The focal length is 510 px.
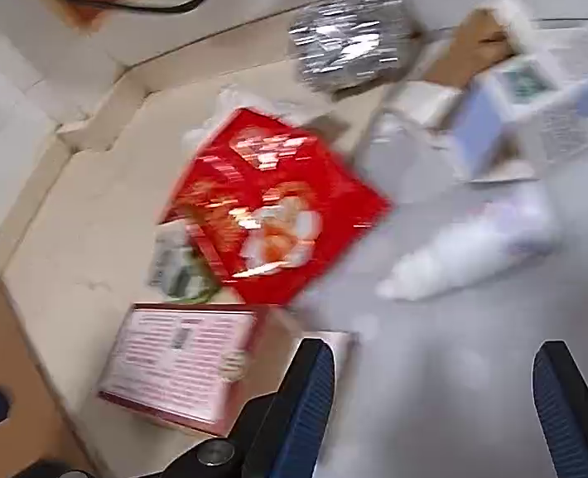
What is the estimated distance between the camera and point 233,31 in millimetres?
478

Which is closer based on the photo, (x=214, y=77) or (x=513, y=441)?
(x=513, y=441)

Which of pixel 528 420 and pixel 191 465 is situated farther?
pixel 528 420

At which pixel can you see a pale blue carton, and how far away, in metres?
(576,102), 0.182 metres

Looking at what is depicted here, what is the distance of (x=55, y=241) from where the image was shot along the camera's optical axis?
550 mm

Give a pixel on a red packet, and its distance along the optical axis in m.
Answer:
(270, 210), 0.260 m

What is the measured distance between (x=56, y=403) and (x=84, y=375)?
0.042 m

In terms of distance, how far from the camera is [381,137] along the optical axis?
287 mm

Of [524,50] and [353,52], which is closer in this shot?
[524,50]

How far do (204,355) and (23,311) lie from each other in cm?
38.8

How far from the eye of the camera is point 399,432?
19.0 centimetres

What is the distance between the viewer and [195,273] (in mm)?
285

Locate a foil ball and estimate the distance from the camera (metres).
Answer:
[353, 44], 0.318 metres

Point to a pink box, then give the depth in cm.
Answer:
(179, 359), 24.8 cm

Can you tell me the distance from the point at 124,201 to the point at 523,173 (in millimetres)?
372

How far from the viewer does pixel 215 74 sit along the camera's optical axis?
50.3 centimetres

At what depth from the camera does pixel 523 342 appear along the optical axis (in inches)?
6.92

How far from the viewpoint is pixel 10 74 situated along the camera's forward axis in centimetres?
67.7

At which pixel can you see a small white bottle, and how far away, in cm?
(477, 243), 19.7 cm

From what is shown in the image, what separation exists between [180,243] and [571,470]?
0.808 feet

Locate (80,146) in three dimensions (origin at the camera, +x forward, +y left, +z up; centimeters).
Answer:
(66.8, 30.5, 12.3)

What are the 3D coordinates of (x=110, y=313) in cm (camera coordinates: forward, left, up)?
(38.1, 14.6, -5.7)
